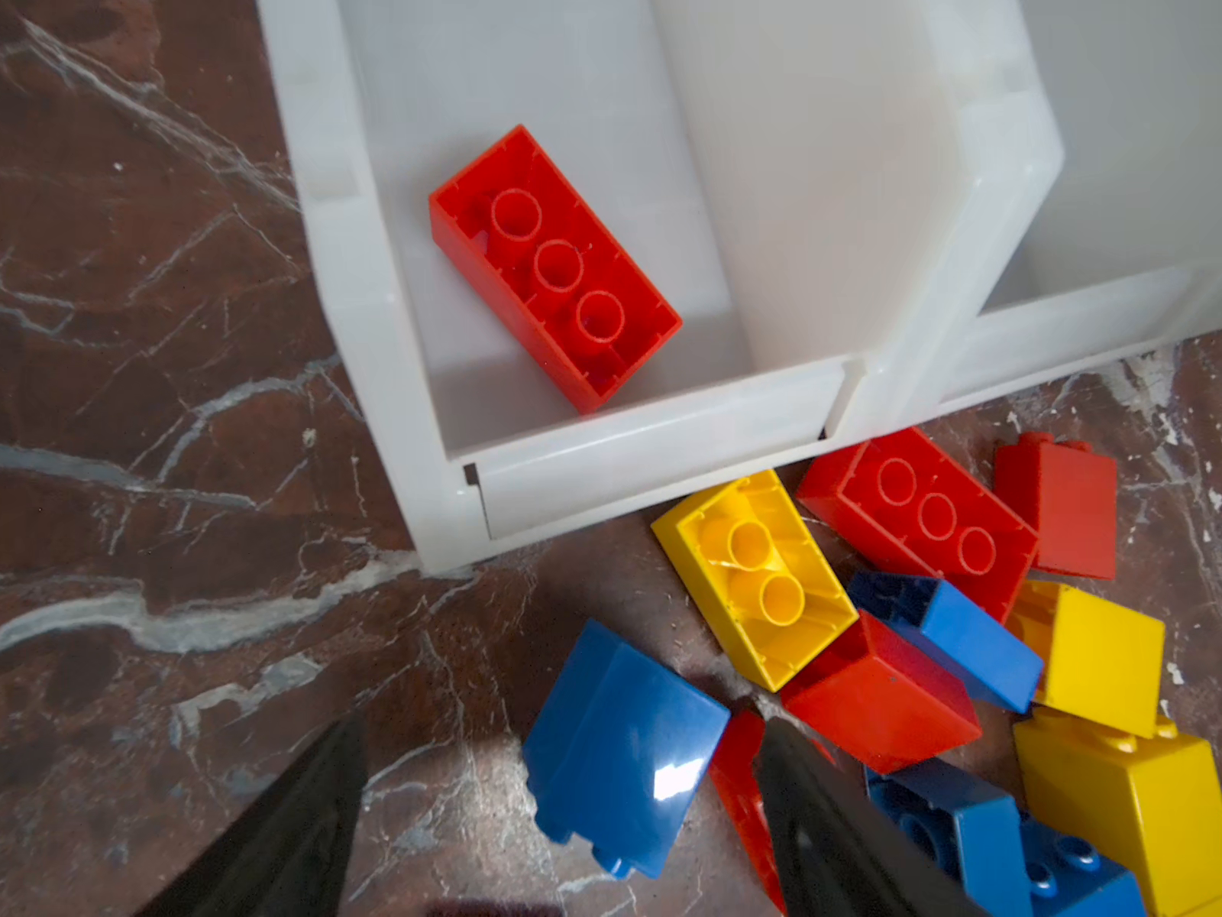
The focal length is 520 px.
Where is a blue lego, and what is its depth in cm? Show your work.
Location: (627, 730)
Edge pixels: (539, 716), (694, 795)
Span in the image = √((694 − 539)² + (795 − 716)²) = 174 px
True span ≈ 4.0 cm
Distance from the camera = focal length × true span / span in the image = 520 × 4.0 / 174 = 12.0 cm
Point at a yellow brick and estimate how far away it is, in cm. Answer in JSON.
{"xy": [734, 536], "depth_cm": 14.2}
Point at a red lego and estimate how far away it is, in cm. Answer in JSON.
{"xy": [520, 234], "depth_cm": 14.0}
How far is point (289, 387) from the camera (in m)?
0.141
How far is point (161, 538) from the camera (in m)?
0.131
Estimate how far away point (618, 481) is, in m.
0.119
